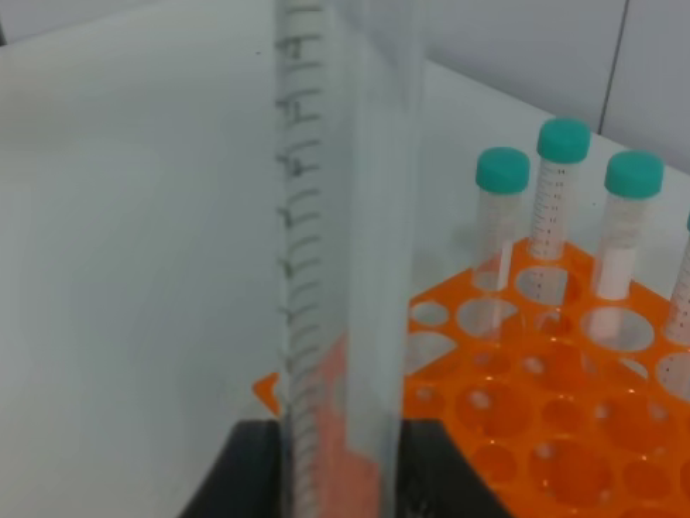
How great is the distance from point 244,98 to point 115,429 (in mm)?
315

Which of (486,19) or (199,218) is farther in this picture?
(486,19)

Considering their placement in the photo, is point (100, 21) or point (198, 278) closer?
point (198, 278)

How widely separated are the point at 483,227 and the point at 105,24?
1.620 ft

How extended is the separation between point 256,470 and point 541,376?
10.10 inches

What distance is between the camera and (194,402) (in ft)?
1.287

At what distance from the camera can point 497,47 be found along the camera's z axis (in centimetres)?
70.1

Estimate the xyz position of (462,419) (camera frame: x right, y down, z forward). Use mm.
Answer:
(43, 59, 316)

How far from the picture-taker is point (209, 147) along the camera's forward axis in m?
0.571

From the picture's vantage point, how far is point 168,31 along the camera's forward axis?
2.368ft

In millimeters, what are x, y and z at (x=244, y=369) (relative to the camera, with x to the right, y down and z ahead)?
(-48, 53, 409)

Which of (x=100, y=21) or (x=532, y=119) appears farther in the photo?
(x=100, y=21)

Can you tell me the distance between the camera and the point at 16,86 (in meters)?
0.643

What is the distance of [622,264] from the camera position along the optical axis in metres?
0.353

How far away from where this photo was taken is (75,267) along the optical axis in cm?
47.0

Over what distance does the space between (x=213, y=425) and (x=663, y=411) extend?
0.186m

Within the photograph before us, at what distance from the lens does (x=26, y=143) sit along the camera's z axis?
22.71 inches
